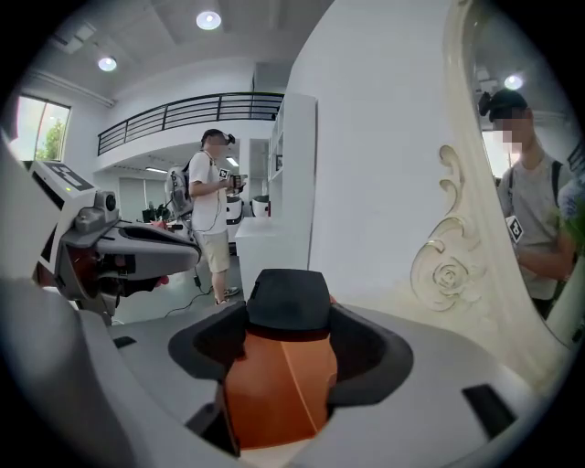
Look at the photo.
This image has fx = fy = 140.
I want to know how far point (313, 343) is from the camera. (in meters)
Roughly 0.190 m from the viewpoint.
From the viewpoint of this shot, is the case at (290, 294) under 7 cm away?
no
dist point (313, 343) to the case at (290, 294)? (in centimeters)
Around 14.9 cm, point to point.
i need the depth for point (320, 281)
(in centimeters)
Looks like 12.4 cm.
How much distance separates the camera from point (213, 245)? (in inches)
Approximately 40.7 in.
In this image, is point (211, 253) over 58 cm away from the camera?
yes
